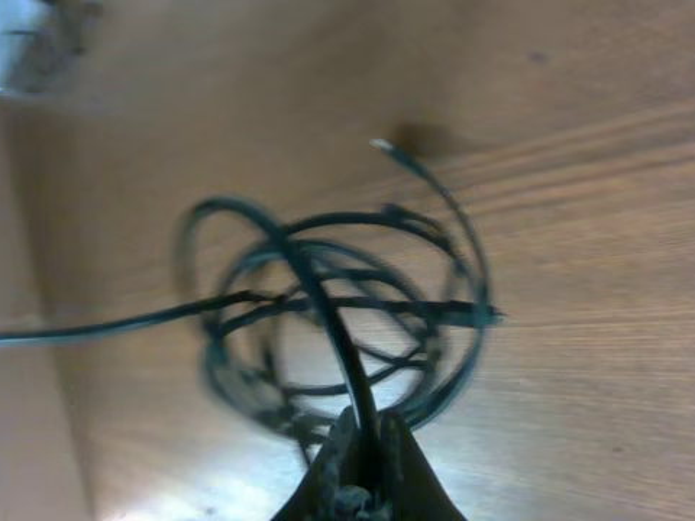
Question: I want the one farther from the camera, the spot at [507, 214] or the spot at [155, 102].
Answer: spot at [155, 102]

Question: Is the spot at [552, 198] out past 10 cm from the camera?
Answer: Yes

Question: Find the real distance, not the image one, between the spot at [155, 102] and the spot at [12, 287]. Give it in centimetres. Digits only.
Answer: 56.7

